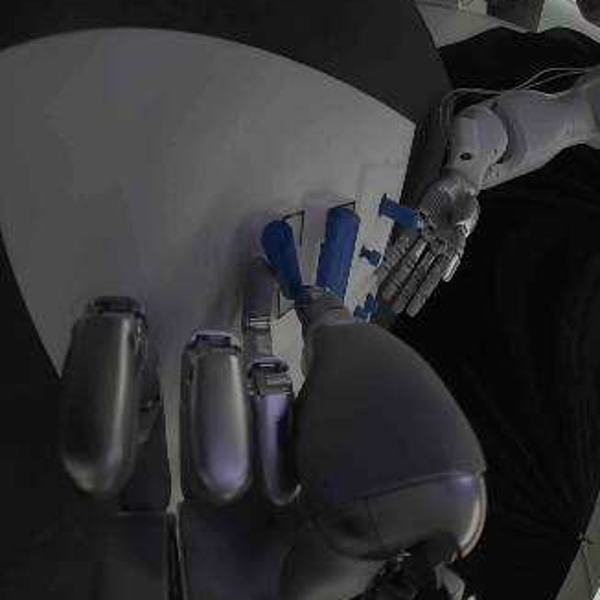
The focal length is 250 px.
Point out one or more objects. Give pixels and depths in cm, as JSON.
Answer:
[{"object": "block", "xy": [339, 243], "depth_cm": 18.4}]

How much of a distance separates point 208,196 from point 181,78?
0.047 m

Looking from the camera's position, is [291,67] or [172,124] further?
[291,67]

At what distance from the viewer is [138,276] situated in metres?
0.099

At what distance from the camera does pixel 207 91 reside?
0.092m

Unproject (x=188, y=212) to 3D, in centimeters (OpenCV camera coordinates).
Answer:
(-5.3, -3.4, 10.9)

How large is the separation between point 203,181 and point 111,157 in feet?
0.145

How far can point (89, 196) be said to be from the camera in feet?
0.231

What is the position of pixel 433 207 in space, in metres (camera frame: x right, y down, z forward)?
(0.191, -0.110, 0.321)

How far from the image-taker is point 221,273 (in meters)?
0.140

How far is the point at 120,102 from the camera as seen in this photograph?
2.63 inches

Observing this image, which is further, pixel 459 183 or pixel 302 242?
pixel 459 183

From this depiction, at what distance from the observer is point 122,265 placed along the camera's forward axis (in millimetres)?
91

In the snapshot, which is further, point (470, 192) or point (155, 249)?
point (470, 192)

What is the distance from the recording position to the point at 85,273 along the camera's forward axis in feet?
0.254

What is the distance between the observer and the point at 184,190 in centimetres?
10.3

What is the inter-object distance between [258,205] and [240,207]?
0.014m

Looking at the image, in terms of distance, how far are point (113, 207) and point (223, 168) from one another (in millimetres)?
55
